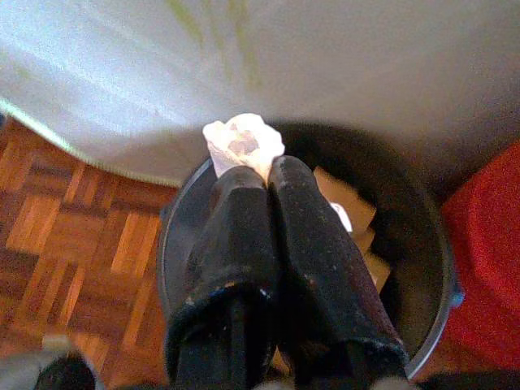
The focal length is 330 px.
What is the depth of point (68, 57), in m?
0.33
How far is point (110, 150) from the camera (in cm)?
58.1
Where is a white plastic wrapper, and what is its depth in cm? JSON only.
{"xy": [242, 141], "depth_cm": 10.7}
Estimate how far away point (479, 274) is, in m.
0.28
